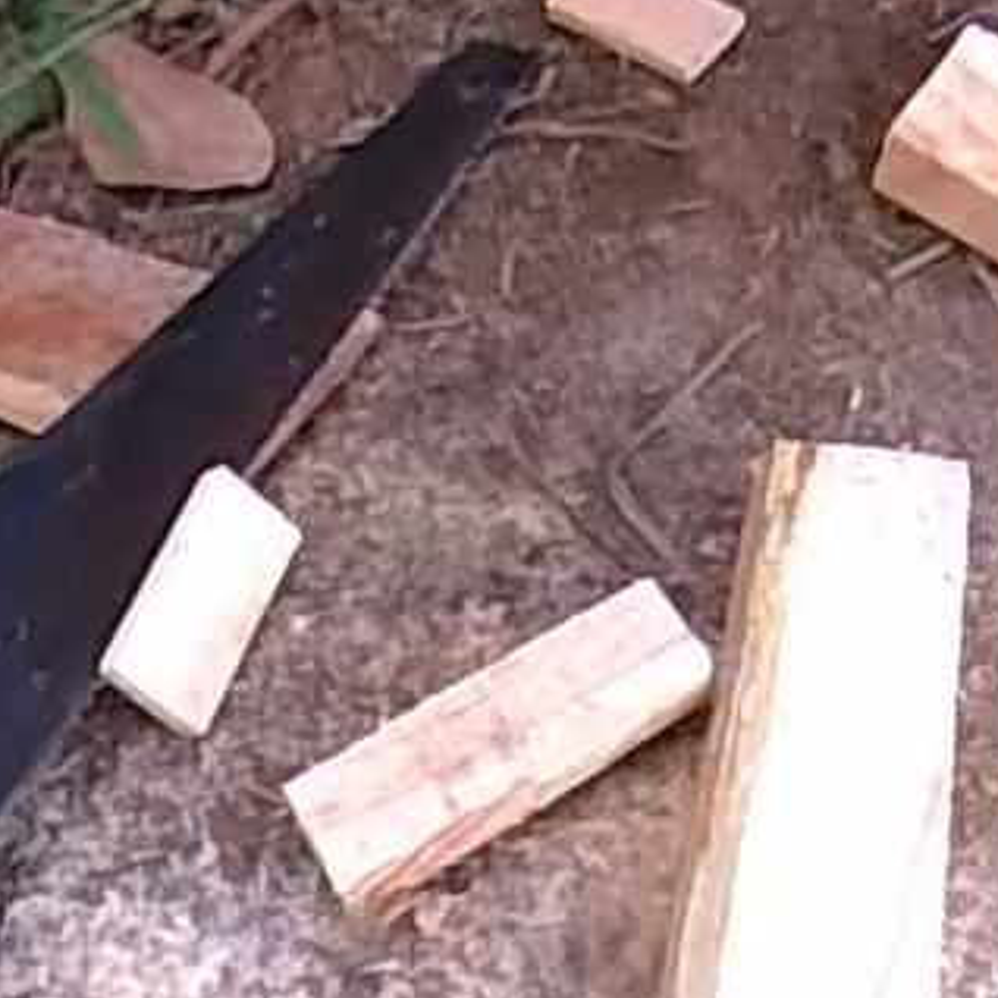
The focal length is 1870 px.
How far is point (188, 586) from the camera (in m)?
0.55
